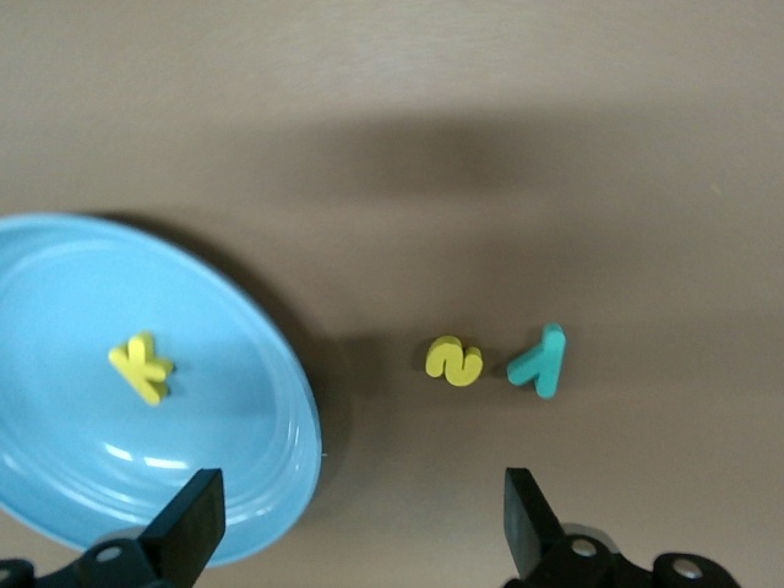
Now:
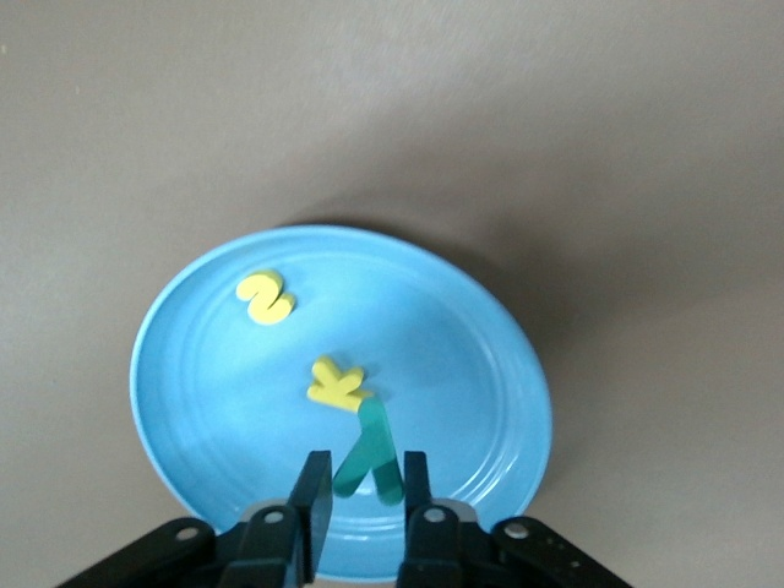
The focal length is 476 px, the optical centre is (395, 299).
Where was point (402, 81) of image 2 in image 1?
[283, 135]
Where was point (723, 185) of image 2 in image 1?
[526, 334]
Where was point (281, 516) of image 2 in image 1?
on the gripper
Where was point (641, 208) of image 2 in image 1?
[456, 327]
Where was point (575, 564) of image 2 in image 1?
on the gripper
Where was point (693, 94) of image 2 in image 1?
[525, 254]
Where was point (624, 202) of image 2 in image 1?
[444, 317]
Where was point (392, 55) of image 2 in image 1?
[281, 109]
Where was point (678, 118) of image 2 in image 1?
[508, 267]
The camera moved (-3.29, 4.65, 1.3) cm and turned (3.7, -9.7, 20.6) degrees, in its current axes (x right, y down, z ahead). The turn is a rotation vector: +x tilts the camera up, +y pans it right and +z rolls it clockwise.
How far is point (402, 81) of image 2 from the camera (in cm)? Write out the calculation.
Match in image 1: (283, 135)
Lens distortion: small
Corrected for the turn = (283, 135) rotated by (-3.7, 9.7, -20.6) degrees = (323, 206)
Shift in y = 206 − 81 = 125 px
Pixels from centre = 206 − 299 = -93 px
Depth = (focal length × move down − pixels from centre × move ahead) / shift = (476 × 4.65 − (-93) × 1.3) / 125 = (2213.4 − (-120.9)) / 125 = 2334.3 / 125 = 18.7 cm
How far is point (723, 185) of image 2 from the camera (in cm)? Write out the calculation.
Match in image 1: (526, 334)
Lens distortion: small
Corrected for the turn = (526, 334) rotated by (-3.7, 9.7, -20.6) degrees = (627, 301)
Shift in y = 301 − 185 = 116 px
Pixels from centre = 301 − 299 = 2 px
Depth = (focal length × move down − pixels from centre × move ahead) / shift = (476 × 4.65 − 2 × 1.3) / 116 = (2213.4 − 2.6) / 116 = 2210.8 / 116 = 19.1 cm
